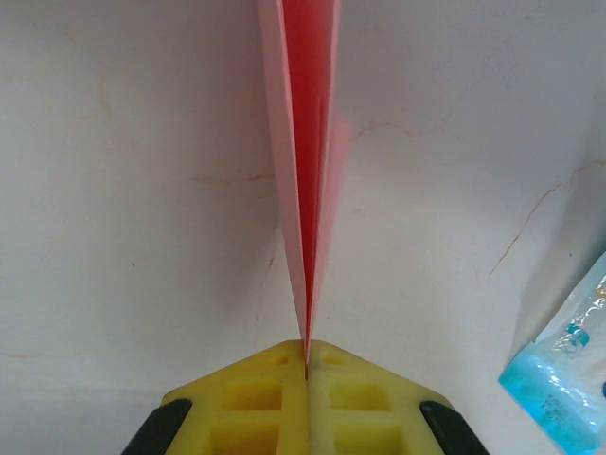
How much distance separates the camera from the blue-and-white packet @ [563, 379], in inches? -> Depth: 8 inches.
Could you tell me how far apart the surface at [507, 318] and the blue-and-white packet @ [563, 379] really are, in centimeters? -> Looks like 5 centimeters.
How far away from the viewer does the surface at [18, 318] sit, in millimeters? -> Estimated at 121 millimeters.
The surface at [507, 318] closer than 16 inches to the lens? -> Yes
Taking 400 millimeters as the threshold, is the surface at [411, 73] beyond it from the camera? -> No
